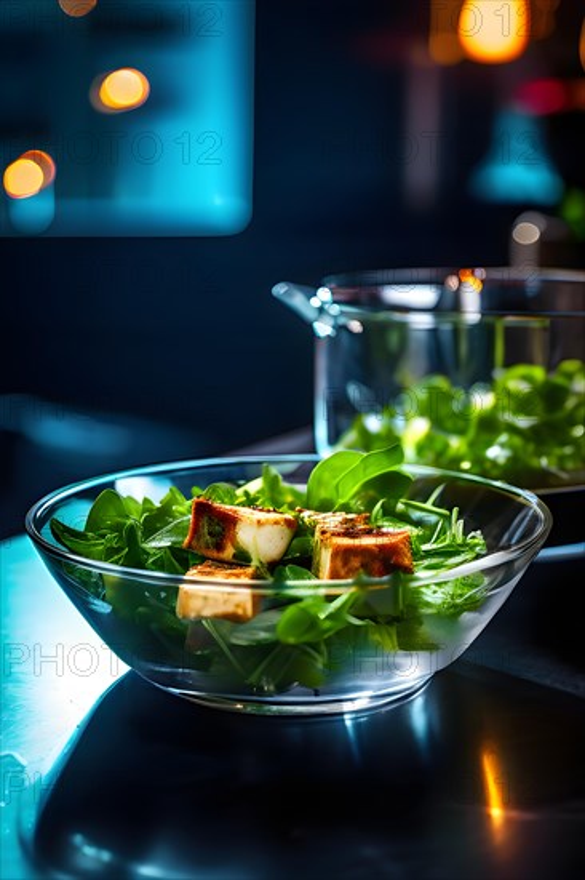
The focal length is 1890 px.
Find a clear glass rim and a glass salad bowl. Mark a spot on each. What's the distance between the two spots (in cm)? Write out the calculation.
Clear glass rim: pixel (278, 588), depth ≈ 63.1 cm
Glass salad bowl: pixel (290, 605), depth ≈ 63.7 cm
Difference across the image ≈ 0.7 cm
Depth difference = 63.7 − 63.1 = 0.6 cm
Distance = √(difference across the image² + depth difference²) = √(0.7² + 0.6²) = 0.9 cm
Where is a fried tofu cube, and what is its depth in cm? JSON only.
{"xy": [238, 532], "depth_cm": 68.2}
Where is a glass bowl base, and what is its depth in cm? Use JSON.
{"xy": [310, 701], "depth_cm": 67.2}
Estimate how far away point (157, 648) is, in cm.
66.6
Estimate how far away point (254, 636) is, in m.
0.639
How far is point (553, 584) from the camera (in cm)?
85.1
